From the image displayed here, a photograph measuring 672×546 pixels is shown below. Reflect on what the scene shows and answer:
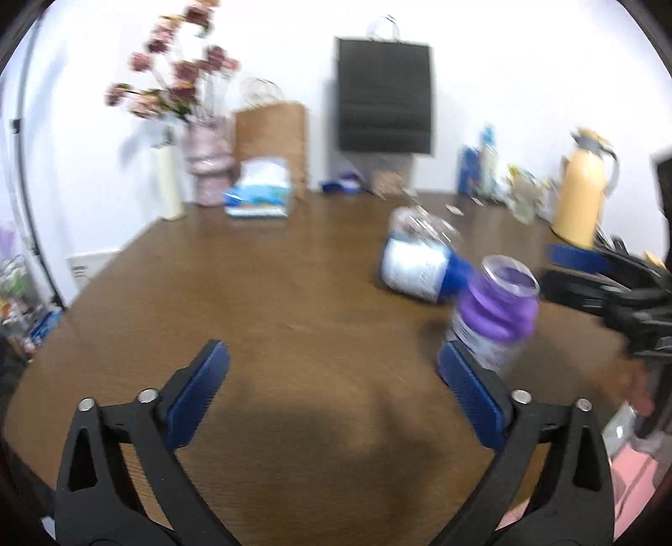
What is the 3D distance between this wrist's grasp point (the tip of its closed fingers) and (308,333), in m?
0.115

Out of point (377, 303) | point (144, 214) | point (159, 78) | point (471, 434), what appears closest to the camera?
point (471, 434)

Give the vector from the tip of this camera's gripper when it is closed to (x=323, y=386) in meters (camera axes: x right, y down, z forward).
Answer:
(-0.008, 0.059, 0.057)

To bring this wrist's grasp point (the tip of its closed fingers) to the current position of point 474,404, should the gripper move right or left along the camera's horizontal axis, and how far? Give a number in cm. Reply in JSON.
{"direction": "right", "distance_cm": 5.1}

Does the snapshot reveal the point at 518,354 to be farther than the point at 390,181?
No

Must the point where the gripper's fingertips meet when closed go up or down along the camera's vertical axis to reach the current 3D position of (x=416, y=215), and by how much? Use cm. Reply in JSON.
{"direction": "up", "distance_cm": 10.8}

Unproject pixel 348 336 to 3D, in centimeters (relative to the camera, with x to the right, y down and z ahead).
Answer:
(1.3, 6.5, 23.8)

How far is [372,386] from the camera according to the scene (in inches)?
7.41

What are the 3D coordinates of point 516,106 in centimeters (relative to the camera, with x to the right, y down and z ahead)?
(66.8, -58.7, 63.2)

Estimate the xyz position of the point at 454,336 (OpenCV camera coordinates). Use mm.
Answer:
(90, 52, 174)

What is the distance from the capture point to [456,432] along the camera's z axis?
144 mm

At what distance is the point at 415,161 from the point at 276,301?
672 mm

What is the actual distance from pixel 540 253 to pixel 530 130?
664 mm

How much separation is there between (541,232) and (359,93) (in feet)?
1.897

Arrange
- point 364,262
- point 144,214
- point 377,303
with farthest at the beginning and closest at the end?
point 144,214 > point 364,262 > point 377,303

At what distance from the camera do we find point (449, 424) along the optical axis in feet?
0.495

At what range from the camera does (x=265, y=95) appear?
590 mm

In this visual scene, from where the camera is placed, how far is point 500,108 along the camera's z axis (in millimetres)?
640

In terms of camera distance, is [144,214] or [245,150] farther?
[144,214]

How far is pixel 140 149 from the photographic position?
593 mm

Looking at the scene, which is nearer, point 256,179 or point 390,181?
point 256,179

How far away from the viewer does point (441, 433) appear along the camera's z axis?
0.145 m

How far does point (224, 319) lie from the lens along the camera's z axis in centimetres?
25.3

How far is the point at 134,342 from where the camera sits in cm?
20.9

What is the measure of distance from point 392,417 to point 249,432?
0.338 ft

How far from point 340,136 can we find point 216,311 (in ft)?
1.674

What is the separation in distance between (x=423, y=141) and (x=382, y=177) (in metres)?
0.153
